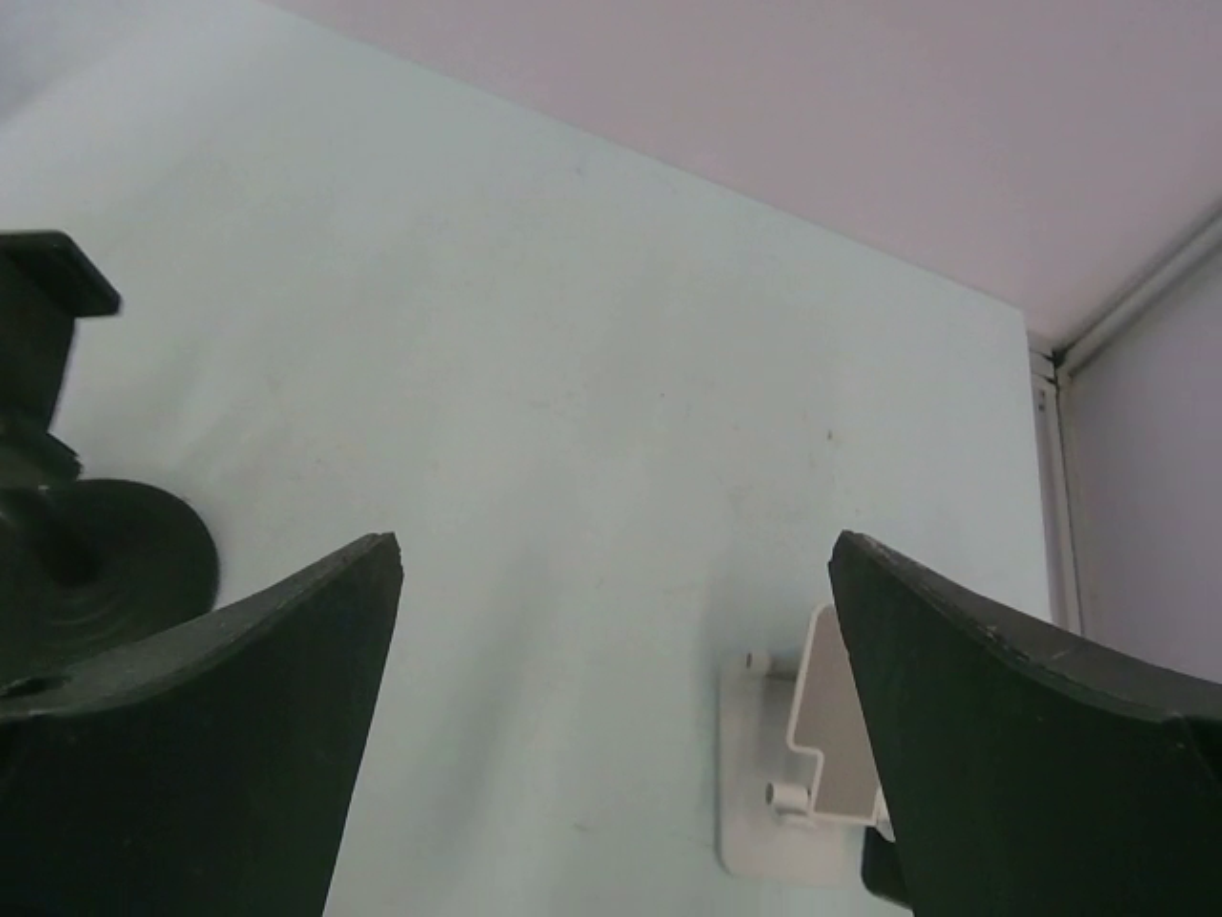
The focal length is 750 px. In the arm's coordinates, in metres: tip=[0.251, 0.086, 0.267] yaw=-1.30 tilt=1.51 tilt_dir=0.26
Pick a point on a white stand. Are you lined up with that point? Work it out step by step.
White stand: at (799, 791)
Going straight down, the gripper lands at: (493, 807)
Error right in the picture ≈ 0.125 m
Error up in the picture ≈ -0.002 m
Picture right, in the arm's axes = (cos(yaw), sin(yaw)) = (cos(-1.30), sin(-1.30)) = (0.267, -0.964)
Picture up, in the arm's axes = (-sin(yaw), cos(yaw)) = (0.964, 0.267)
Move = error right × picture right + error up × picture up = 0.125 × (0.267, -0.964) + (-0.002) × (0.964, 0.267) = (0.031, -0.121) m
New position = tip + move = (0.251, 0.086) + (0.031, -0.121) = (0.282, -0.035) m
Distance to move = √(0.031² + (-0.121)²) = 0.125 m
Lined up (within 0.02 m)? 0.125 ≥ 0.02, so no
